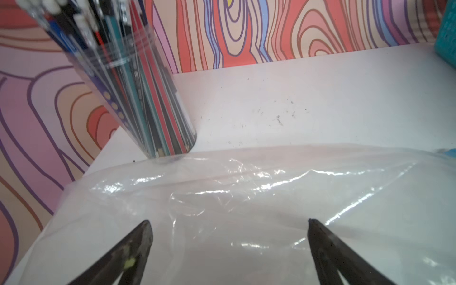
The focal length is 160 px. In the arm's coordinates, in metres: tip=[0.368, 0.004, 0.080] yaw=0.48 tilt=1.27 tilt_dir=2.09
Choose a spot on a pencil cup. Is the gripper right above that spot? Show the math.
Pencil cup: pixel (122, 68)
Going straight down, the gripper lands at: (239, 260)
Gap right in the picture ≈ -0.089 m
Gap up in the picture ≈ 0.113 m
Picture right, in the arm's axes = (cos(yaw), sin(yaw)) = (cos(0.48), sin(0.48)) = (0.887, 0.462)
Picture up, in the arm's axes = (-sin(yaw), cos(yaw)) = (-0.462, 0.887)
Move = gap right · picture right + gap up · picture up = -0.089 · (0.887, 0.462) + 0.113 · (-0.462, 0.887) = (-0.131, 0.059) m
New position = tip + move = (0.368, 0.004) + (-0.131, 0.059) = (0.237, 0.063) m
Length of the move = √((-0.131)² + 0.059²) = 0.144 m
Lined up (within 0.02 m)? 0.144 ≥ 0.02, so no
